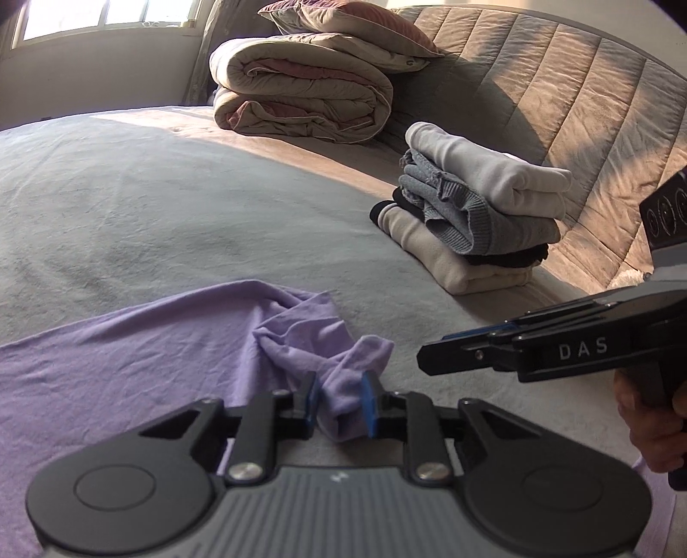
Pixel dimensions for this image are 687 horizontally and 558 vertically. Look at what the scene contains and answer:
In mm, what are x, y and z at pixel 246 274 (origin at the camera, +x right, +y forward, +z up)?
(-77, 261, 23)

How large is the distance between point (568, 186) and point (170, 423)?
466 mm

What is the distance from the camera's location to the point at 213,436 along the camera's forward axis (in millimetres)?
79

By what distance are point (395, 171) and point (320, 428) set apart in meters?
0.653

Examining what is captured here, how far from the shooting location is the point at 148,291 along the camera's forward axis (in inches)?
8.37

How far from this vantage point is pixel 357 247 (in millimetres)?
347

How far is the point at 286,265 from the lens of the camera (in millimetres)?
284

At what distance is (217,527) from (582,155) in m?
0.832

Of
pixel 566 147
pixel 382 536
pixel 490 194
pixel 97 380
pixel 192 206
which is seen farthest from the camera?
pixel 566 147

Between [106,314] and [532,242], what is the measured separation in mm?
420

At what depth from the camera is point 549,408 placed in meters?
0.223

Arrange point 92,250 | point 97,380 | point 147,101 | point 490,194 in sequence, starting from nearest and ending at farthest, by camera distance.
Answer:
1. point 97,380
2. point 92,250
3. point 490,194
4. point 147,101

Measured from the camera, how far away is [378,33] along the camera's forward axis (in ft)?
2.185

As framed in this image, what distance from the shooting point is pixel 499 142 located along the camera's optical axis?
2.216 feet

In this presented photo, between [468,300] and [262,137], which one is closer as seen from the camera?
[468,300]

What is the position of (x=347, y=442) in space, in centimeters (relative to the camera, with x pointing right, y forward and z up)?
(0.5, 16.1, -7.5)

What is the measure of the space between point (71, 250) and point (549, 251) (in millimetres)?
728

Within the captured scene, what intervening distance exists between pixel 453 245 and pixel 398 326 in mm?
110

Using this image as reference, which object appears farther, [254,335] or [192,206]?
[192,206]

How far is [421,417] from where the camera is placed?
0.085 metres

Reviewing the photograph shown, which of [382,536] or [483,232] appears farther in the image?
[483,232]

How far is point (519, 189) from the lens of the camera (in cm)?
28.0

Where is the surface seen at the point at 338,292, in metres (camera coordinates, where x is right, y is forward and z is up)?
(0.000, 0.272, 0.008)
